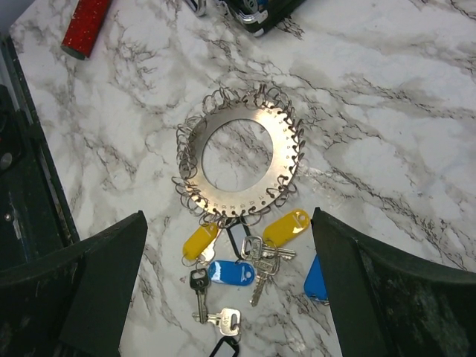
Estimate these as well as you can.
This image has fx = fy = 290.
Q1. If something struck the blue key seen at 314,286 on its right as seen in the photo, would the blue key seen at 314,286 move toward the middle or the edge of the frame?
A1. The middle

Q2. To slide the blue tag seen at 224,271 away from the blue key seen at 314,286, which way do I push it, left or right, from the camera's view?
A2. Left

